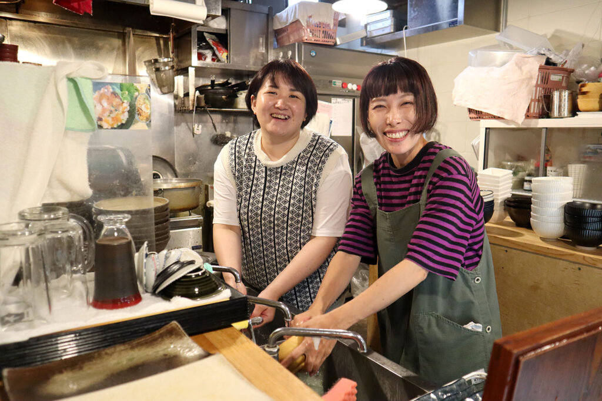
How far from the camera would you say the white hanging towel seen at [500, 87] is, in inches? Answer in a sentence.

The white hanging towel seen at [500, 87] is at a depth of 97.2 in.

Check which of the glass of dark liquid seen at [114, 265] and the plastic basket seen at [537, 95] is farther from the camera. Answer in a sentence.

Out of the glass of dark liquid seen at [114, 265] and the plastic basket seen at [537, 95], the one further from the camera is the plastic basket.

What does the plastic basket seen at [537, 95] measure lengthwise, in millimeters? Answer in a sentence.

End to end, the plastic basket seen at [537, 95] spans about 440 mm.

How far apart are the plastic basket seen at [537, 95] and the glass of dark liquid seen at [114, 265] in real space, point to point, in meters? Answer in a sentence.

The vector from the plastic basket seen at [537, 95] to the glass of dark liquid seen at [114, 265] has a length of 1.838 m.

